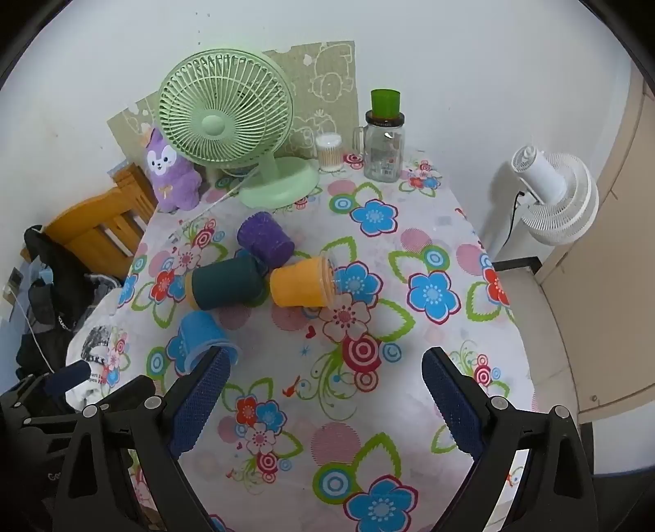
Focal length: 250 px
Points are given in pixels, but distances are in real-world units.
The estimated distance from point (279, 219) to point (444, 221) is 304 mm.
The estimated distance from point (371, 334) to point (406, 348) is 49 mm.
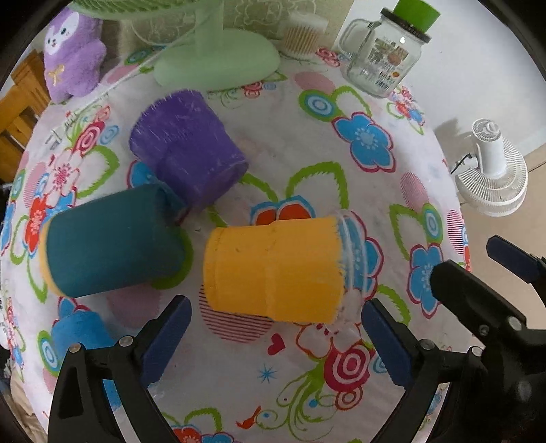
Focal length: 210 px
The estimated distance from point (269, 250) to point (412, 206) is 192 mm.
The estimated distance from point (266, 124) to point (373, 88) is 184 mm.
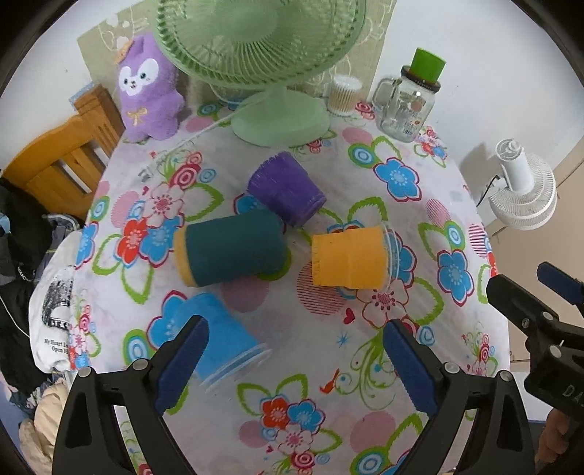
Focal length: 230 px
The estimated distance from point (284, 379) to point (286, 217) is 176 mm.
The estimated distance from point (454, 117) to point (154, 286) is 770 mm.
